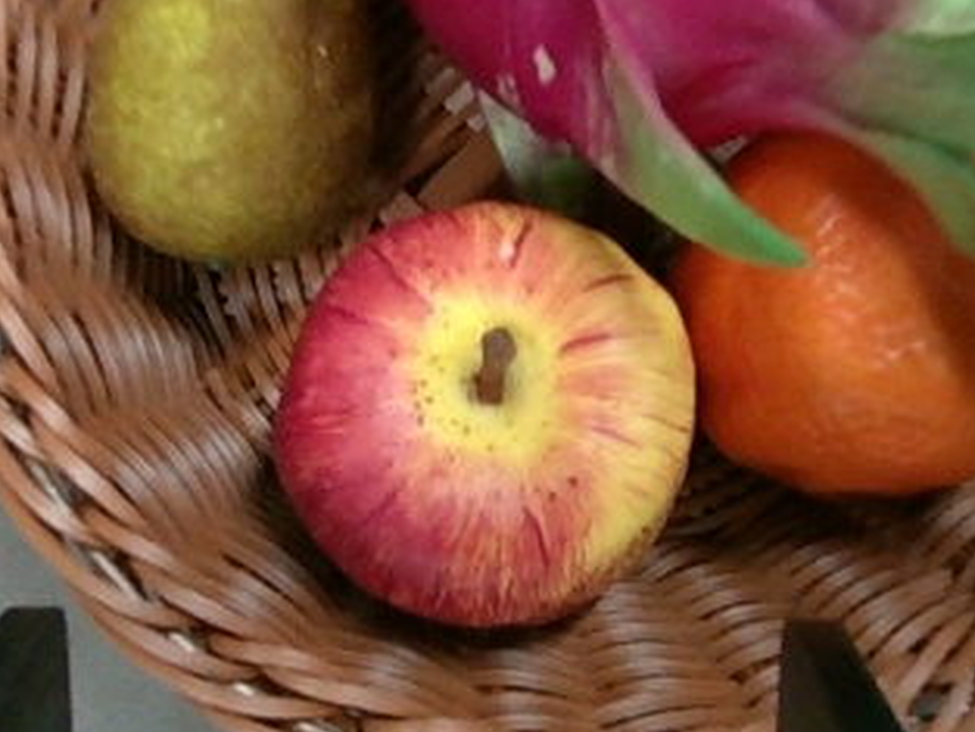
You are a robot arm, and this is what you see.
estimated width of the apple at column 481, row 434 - 65 mm
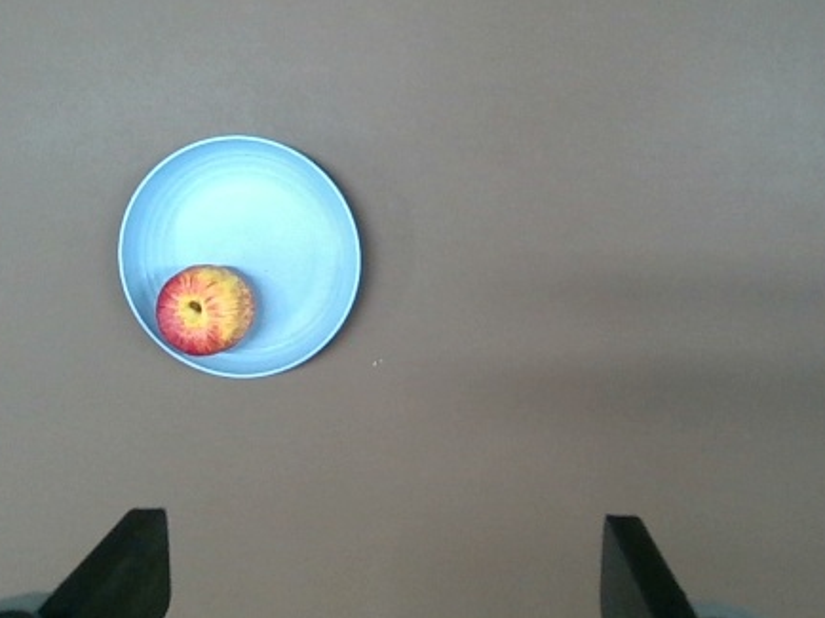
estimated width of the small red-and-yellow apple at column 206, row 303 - 75 mm
